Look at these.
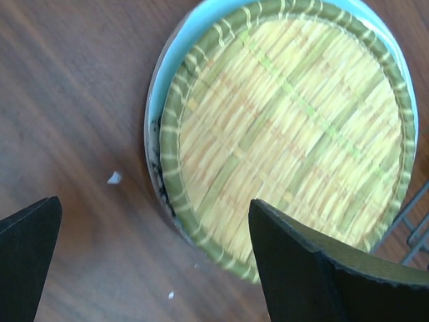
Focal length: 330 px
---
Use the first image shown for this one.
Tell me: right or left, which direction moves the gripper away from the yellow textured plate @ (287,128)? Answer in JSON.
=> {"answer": "left"}
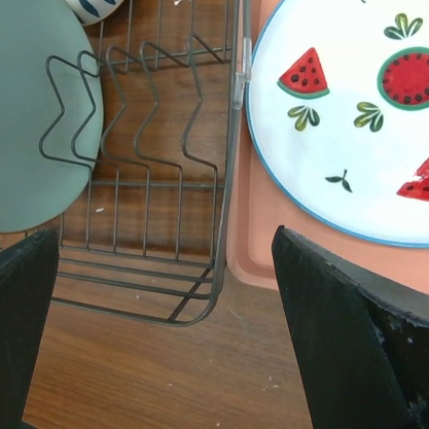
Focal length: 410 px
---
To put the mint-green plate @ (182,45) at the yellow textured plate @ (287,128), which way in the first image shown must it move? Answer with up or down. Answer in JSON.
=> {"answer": "down"}
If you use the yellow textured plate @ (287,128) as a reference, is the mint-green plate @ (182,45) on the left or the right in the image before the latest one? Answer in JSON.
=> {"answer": "left"}
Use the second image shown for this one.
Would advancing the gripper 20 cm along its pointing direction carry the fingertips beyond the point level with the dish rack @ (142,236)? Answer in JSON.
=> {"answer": true}
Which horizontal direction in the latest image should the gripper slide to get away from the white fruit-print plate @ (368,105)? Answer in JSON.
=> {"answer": "left"}
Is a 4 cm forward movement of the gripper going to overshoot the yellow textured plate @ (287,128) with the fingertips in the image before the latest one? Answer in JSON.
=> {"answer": false}
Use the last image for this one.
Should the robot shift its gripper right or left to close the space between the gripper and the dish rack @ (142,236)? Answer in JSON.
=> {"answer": "left"}
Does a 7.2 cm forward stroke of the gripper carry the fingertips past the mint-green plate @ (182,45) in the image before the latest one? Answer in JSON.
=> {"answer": false}
